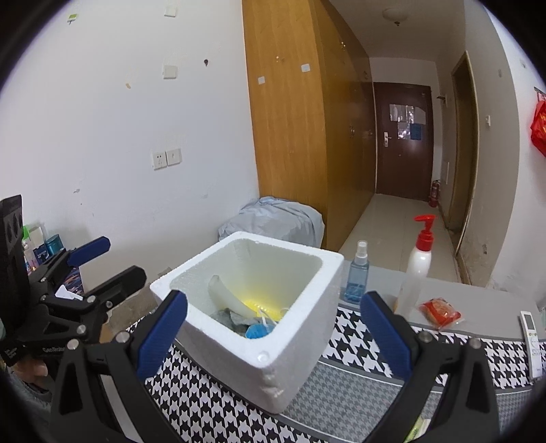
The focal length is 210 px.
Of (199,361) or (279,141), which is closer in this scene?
(199,361)

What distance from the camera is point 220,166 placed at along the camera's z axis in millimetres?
1309

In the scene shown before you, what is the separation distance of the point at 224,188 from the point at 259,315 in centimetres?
117.9

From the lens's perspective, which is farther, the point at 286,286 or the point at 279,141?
the point at 279,141

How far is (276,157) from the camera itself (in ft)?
4.837

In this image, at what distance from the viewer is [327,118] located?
3.920ft

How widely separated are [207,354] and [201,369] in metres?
0.130

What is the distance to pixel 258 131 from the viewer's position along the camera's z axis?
1462 mm

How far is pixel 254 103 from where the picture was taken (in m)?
1.363

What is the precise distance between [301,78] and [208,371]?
1.507m

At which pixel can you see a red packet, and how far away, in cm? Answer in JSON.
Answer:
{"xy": [440, 312], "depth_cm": 27.1}

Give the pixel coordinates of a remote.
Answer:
(531, 327)

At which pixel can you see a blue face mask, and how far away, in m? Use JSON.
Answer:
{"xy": [259, 331], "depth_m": 0.214}

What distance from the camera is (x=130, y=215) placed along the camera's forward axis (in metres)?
0.881

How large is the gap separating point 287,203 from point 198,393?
137.6 centimetres

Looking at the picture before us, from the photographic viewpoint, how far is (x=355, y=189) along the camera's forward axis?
6.871ft

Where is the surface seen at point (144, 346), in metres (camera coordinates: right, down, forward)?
(-0.050, 0.044, 0.061)

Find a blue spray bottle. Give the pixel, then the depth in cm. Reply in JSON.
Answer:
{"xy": [358, 279], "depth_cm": 35.2}

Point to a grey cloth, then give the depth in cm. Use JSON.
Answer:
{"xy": [235, 319], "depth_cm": 29.2}

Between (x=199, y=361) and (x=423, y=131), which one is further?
(x=423, y=131)

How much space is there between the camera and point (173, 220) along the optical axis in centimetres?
111.1

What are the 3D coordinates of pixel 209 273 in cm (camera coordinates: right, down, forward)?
(-8.9, 5.9, 27.9)
